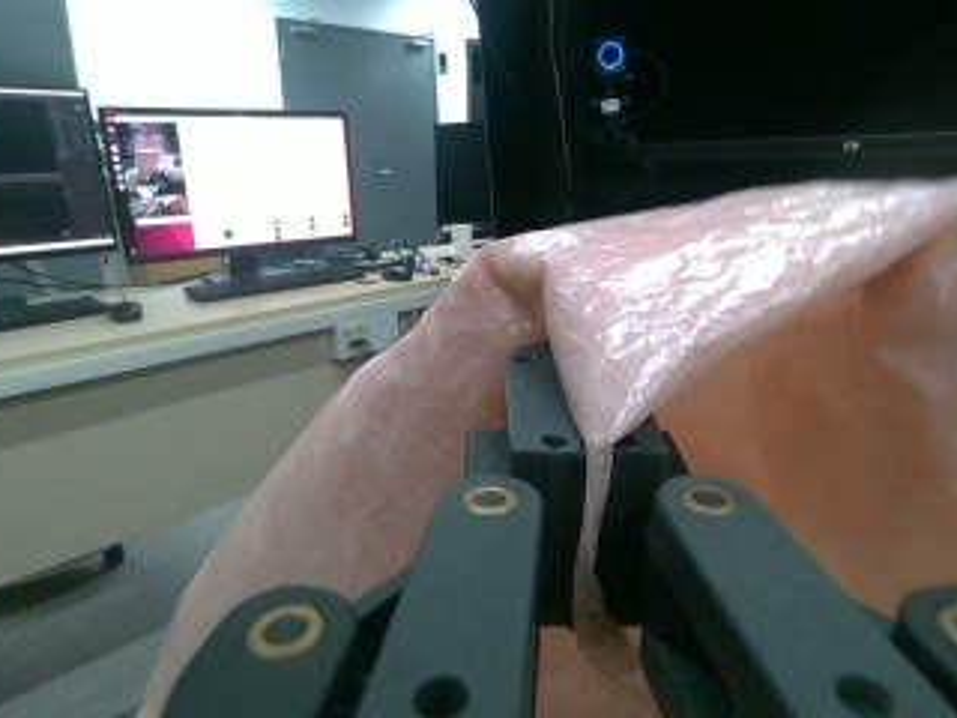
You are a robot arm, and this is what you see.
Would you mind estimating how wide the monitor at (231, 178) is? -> about 0.36 metres
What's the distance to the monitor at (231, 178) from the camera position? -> about 1.61 metres
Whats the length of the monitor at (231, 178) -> about 0.59 metres
